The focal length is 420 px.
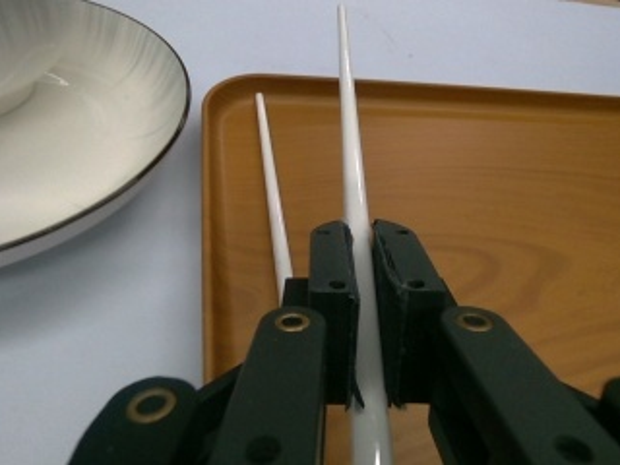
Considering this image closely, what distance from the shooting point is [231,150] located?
0.20 m

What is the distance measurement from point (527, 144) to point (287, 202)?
15.7cm

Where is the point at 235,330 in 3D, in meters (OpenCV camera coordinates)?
(-0.025, 0.033, 0.140)

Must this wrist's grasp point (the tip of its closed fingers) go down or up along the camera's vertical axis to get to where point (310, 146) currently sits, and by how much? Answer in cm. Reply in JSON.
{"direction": "up", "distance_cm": 5.1}

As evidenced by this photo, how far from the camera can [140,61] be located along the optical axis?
206 mm

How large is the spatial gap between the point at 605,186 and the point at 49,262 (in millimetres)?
272

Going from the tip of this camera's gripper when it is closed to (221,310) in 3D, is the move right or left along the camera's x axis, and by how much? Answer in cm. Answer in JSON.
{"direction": "left", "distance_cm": 4.1}

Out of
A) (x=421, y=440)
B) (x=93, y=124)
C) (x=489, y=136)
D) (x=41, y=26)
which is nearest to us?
(x=421, y=440)

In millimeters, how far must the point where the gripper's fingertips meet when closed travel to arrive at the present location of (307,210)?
71

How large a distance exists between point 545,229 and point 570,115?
0.421 feet

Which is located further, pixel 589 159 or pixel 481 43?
pixel 481 43

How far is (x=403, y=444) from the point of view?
0.406ft

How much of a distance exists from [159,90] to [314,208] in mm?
92

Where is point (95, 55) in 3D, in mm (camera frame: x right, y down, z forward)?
(-104, -87, 205)

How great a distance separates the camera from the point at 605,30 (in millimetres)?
412

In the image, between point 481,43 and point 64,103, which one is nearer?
point 64,103

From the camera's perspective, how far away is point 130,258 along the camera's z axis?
0.16m

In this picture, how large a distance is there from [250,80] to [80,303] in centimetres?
14.1

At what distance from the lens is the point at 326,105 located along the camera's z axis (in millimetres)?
237

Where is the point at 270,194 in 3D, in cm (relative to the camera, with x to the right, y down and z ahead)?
(-1.7, -1.6, 17.9)

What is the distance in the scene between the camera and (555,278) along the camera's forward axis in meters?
0.18

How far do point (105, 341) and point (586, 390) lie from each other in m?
0.16

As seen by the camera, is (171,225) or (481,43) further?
(481,43)

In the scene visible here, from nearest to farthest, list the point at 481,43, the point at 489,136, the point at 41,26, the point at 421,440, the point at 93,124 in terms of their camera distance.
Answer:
the point at 421,440
the point at 41,26
the point at 93,124
the point at 489,136
the point at 481,43

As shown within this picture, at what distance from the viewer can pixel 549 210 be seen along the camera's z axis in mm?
208

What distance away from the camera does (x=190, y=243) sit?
16.5 centimetres

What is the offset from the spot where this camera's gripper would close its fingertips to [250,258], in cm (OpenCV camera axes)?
(-3.4, 0.2, 4.7)
